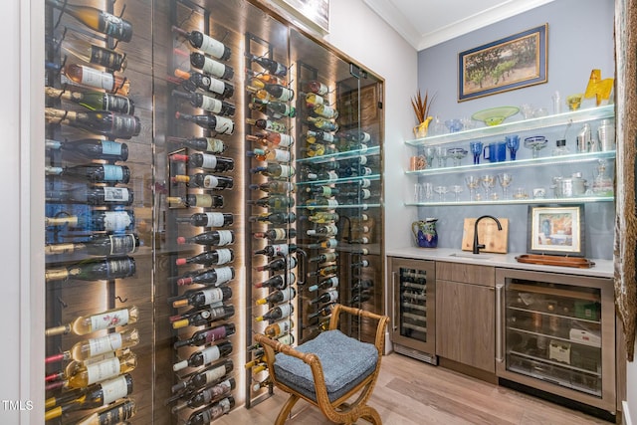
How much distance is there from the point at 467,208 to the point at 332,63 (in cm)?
181

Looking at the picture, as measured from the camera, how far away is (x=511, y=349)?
213cm

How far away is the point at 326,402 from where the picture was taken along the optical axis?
1.33 meters

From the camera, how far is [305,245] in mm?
2070

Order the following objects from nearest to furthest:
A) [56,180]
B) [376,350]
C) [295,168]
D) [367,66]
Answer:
1. [56,180]
2. [376,350]
3. [295,168]
4. [367,66]

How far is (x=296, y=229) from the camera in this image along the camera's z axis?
6.54 feet

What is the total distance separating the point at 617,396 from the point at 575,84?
7.18ft

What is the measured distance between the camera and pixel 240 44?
1.67 m

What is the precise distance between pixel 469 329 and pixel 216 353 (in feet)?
5.94

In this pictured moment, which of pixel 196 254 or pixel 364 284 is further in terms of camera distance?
pixel 364 284

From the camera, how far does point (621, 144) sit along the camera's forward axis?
131cm

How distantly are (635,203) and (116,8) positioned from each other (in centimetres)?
212

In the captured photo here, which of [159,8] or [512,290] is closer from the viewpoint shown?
[159,8]

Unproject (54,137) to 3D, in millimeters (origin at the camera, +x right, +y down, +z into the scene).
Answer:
(-935, -264, 1050)

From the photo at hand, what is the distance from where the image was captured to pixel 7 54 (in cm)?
92

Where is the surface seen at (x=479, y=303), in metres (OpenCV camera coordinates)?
(1.19, 0.67, 2.19)

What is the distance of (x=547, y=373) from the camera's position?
6.59 ft

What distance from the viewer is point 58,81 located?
1.05m

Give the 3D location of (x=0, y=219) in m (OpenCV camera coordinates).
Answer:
(-0.97, 0.02, 0.90)

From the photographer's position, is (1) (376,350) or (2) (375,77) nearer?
(1) (376,350)

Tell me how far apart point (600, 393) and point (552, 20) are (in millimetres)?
2748

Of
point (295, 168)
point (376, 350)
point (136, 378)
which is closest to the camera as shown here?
point (136, 378)

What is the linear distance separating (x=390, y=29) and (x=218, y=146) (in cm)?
218
